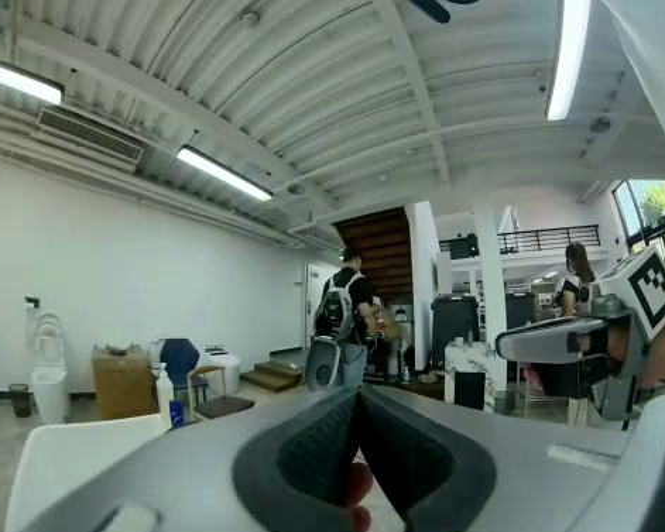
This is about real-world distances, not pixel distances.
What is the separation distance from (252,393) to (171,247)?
235.3cm

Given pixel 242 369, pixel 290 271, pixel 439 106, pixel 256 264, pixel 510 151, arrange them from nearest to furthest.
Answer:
1. pixel 439 106
2. pixel 510 151
3. pixel 242 369
4. pixel 256 264
5. pixel 290 271

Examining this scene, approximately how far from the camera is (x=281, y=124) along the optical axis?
1891mm

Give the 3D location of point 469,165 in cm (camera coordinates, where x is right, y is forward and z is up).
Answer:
(163.9, 217.3, 127.2)

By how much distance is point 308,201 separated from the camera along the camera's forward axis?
3.360 meters

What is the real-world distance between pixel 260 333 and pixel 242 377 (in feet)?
2.844

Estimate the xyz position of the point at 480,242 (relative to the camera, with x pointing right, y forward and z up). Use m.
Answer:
(1.642, 2.032, 0.294)

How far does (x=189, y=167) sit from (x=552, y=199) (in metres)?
9.257

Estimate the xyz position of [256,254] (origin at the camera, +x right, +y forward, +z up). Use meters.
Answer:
(-1.454, 4.014, 0.222)

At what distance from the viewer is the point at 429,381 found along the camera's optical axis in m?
2.076

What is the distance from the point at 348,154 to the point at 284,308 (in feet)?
10.683

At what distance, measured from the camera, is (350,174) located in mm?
2665

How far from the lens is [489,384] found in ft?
4.415

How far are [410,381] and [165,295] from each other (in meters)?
3.395

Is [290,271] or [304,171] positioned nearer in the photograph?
[304,171]

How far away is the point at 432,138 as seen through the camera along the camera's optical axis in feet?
5.574

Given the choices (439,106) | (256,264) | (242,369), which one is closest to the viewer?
(439,106)

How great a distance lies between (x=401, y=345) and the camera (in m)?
2.367

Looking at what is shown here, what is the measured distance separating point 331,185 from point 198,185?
1.945 metres

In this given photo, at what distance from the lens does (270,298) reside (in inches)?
164.11

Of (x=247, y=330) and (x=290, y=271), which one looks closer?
(x=247, y=330)

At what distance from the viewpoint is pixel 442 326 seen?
2306mm

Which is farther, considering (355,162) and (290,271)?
(290,271)
